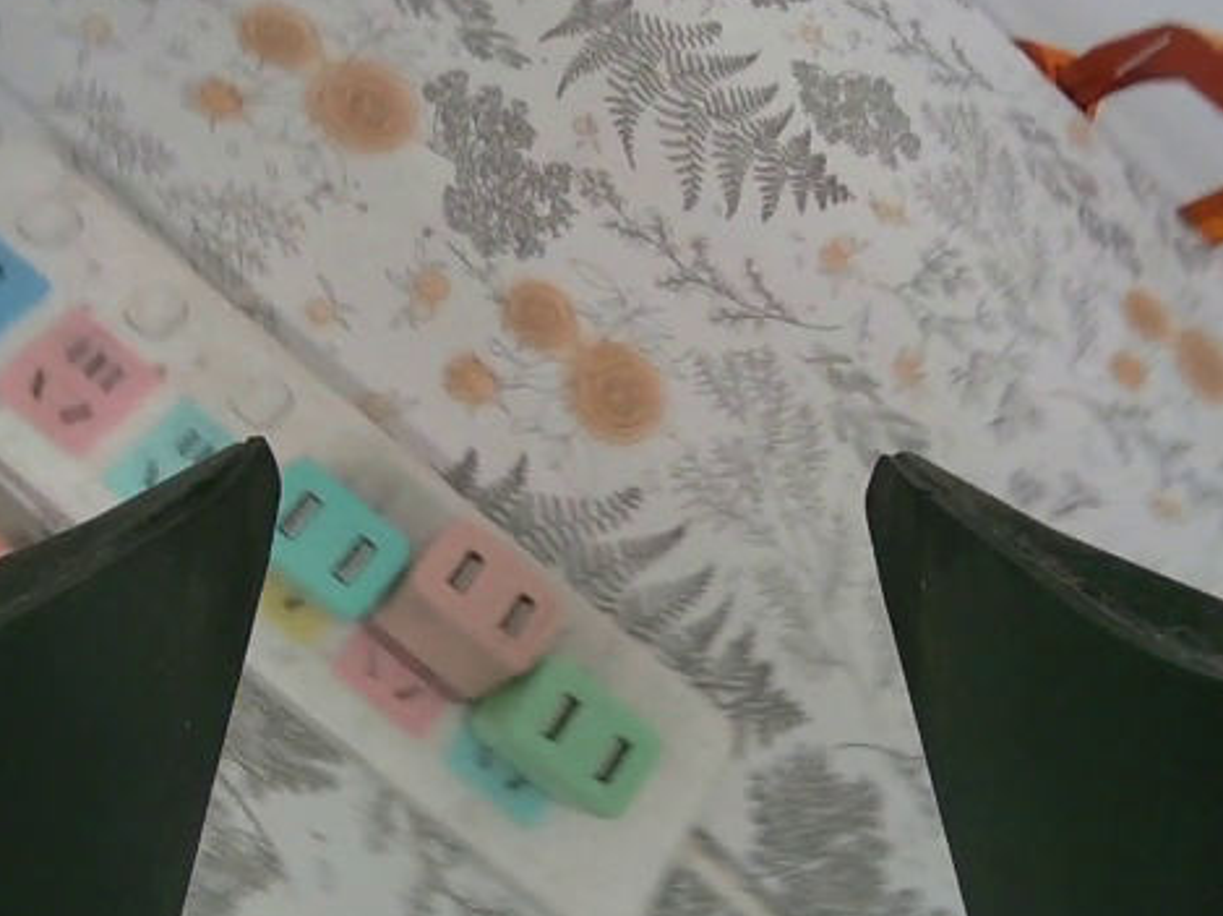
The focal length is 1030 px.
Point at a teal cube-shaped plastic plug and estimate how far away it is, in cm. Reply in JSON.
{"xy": [551, 721], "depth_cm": 26.3}
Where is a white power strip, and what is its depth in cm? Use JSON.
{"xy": [202, 382], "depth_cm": 31.0}
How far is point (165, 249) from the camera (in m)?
0.321
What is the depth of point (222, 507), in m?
0.128
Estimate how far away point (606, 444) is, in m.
0.384
